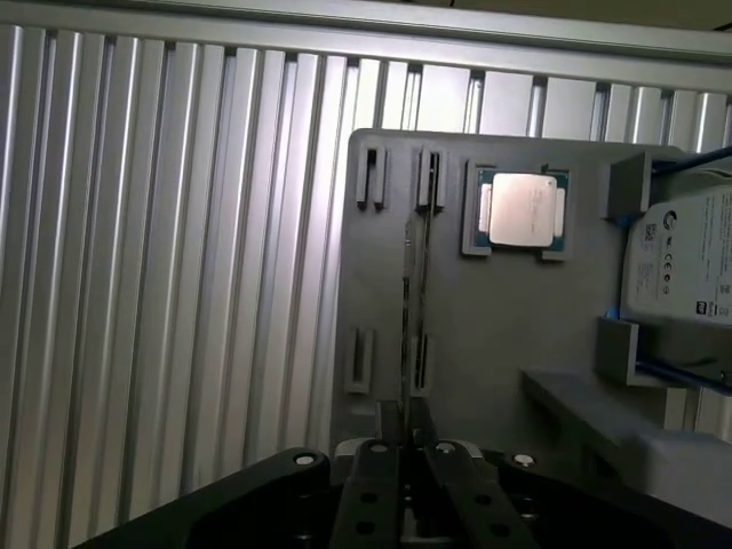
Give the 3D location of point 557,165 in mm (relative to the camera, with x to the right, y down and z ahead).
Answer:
(114, -68, 265)

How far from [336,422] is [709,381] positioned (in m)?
0.194

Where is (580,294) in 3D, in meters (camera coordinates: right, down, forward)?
(0.132, 0.009, 0.275)

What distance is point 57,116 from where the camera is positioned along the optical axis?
291 millimetres

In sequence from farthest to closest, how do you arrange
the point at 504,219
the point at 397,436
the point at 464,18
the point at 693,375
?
1. the point at 464,18
2. the point at 504,219
3. the point at 693,375
4. the point at 397,436

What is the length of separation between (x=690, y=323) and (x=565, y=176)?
10.4 centimetres

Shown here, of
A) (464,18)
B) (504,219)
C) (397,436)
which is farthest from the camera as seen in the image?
(464,18)

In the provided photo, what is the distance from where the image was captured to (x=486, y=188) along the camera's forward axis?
0.264 m

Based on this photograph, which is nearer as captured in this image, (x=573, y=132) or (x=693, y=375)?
(x=693, y=375)

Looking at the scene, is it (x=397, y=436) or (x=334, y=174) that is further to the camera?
(x=334, y=174)

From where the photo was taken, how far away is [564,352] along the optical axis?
27.6 centimetres

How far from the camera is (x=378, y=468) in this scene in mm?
99

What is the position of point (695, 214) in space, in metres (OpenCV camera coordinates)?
(0.156, -0.031, 0.210)

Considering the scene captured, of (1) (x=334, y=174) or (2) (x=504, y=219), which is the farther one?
(1) (x=334, y=174)

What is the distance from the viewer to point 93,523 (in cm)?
29.3

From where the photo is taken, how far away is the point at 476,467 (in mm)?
99

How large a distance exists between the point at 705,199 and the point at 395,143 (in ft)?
0.537

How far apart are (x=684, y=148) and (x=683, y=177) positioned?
0.079 m

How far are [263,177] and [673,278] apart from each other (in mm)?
238

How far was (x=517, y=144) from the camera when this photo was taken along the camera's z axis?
10.85 inches

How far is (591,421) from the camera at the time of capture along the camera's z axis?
7.11 inches

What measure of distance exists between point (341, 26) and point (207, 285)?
0.189 metres

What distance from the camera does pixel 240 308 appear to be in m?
0.290
